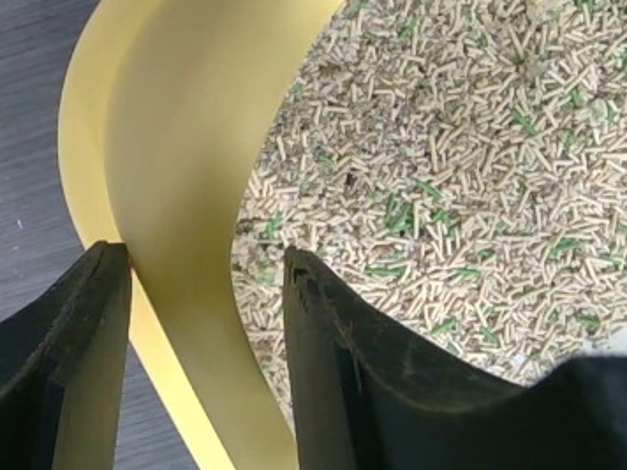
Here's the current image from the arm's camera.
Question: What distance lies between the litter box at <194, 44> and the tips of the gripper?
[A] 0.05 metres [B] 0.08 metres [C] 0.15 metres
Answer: [A]

